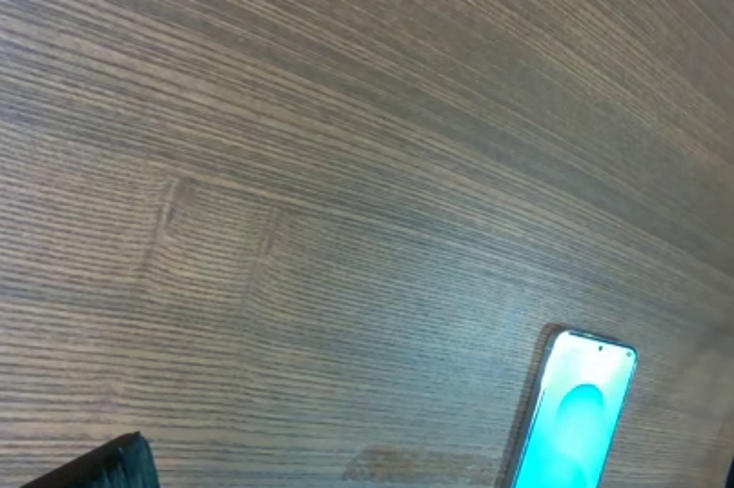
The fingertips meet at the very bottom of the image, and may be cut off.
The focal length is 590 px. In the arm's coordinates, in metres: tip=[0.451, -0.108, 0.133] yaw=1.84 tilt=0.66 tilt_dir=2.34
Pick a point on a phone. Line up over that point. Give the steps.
Phone: at (589, 363)
Spot straight below the gripper: (219, 296)
Gap right in the image ≈ 0.190 m
Gap up in the image ≈ -0.057 m
Image right, in the arm's axes = (cos(yaw), sin(yaw)) = (cos(1.84), sin(1.84)) = (-0.266, 0.964)
Image up, in the arm's axes = (-sin(yaw), cos(yaw)) = (-0.964, -0.266)
Move = gap right × image right + gap up × image up = 0.190 × (-0.266, 0.964) + (-0.057) × (-0.964, -0.266) = (0.004, 0.198) m
New position = tip + move = (0.451, -0.108) + (0.004, 0.198) = (0.455, 0.090) m
Distance to move = √(0.004² + 0.198²) = 0.198 m
Lined up before moving (within 0.02 m)? 0.198 ≥ 0.02, so no
